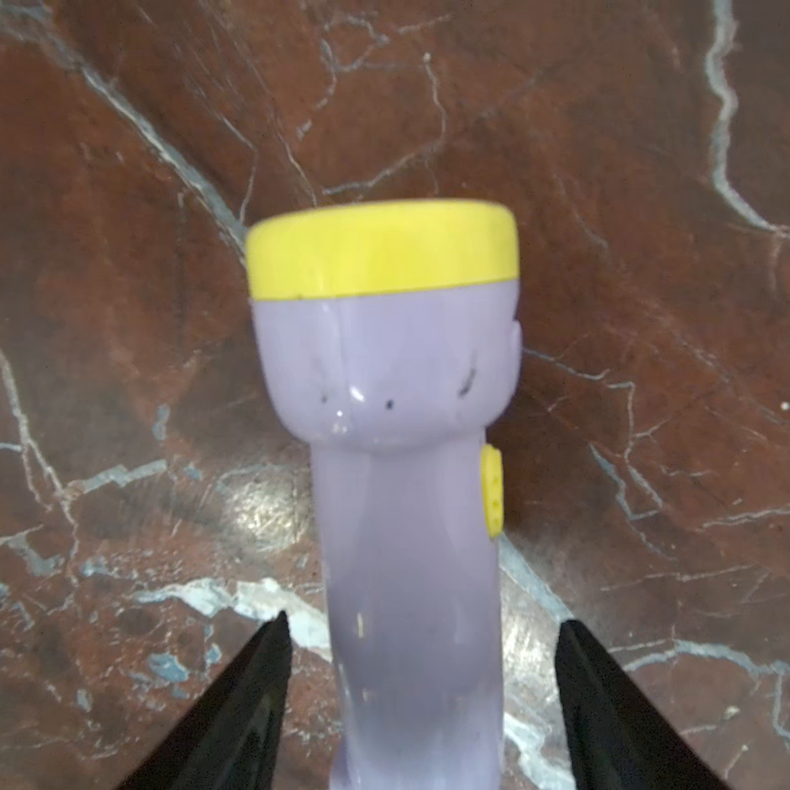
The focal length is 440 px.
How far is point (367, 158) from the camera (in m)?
0.097
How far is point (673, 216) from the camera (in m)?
0.100
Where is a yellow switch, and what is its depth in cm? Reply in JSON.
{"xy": [492, 459], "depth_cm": 8.1}
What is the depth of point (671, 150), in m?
0.098
